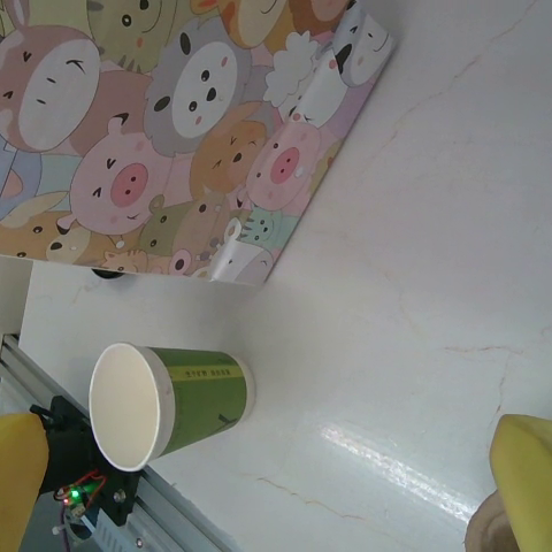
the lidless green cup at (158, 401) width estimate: 7.2 centimeters
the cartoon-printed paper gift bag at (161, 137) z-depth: 23.7 centimeters
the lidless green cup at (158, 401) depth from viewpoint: 29.0 centimeters
